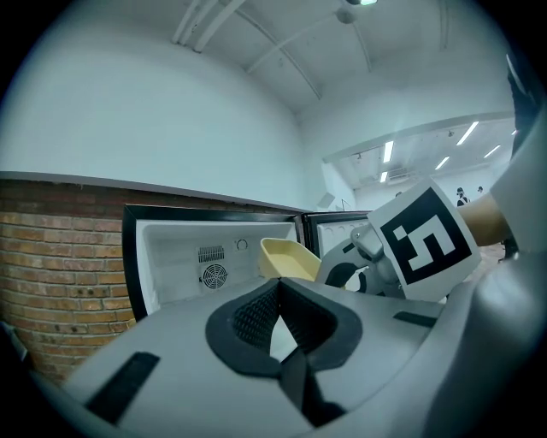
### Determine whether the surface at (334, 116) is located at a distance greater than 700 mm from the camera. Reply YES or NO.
YES.

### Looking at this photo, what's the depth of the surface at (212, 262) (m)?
0.393

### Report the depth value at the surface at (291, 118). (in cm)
174.2

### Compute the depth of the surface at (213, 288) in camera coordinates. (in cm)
37.0

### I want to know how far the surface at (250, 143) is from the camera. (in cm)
99.5

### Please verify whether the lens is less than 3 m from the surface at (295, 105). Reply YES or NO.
YES.

